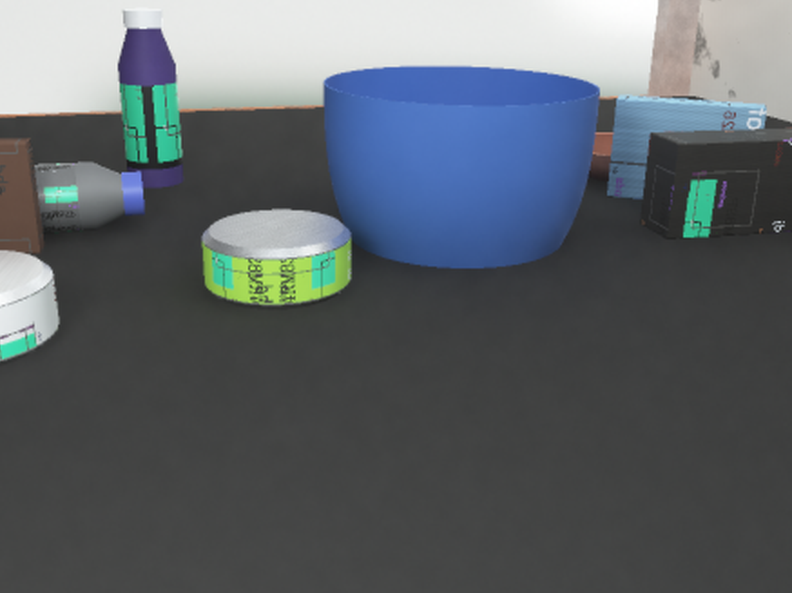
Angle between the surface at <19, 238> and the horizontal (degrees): 90
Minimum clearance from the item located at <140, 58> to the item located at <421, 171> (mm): 164
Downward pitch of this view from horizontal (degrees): 22
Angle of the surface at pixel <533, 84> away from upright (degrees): 0
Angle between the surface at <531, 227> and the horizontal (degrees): 75
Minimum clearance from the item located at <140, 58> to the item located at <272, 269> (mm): 210
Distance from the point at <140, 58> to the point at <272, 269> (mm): 306
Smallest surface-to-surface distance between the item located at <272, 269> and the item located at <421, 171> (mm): 27
